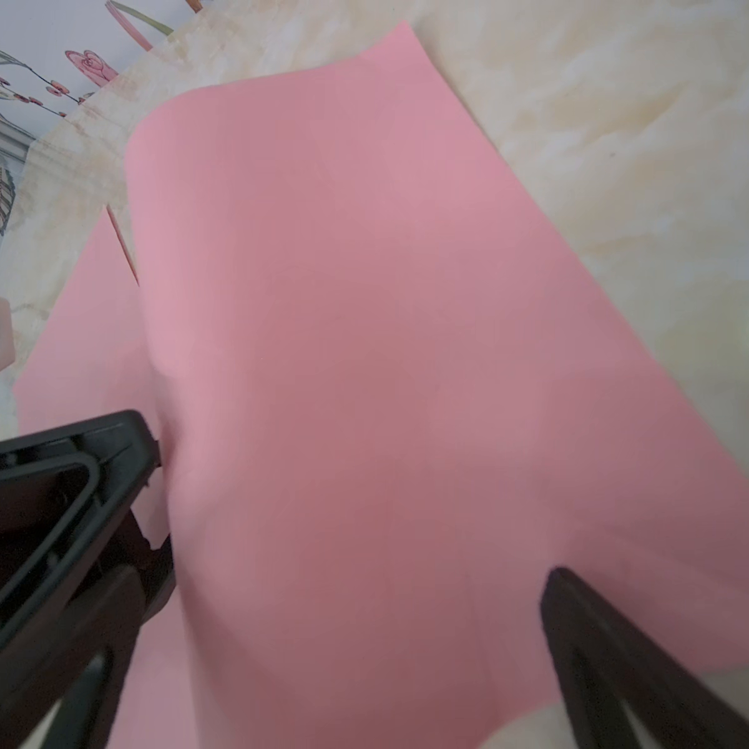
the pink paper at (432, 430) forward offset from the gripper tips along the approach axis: 0.033 m
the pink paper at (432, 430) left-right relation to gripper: right
